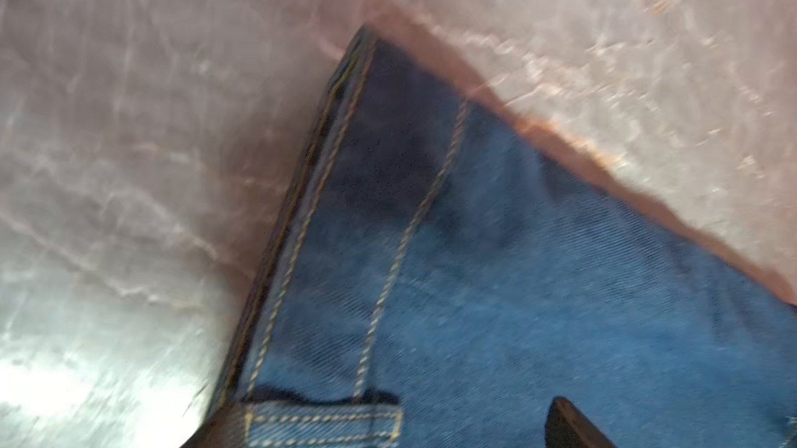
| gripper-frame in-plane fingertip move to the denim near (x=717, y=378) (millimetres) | right 212, down 111 |
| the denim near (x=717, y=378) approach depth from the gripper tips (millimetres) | 105 |
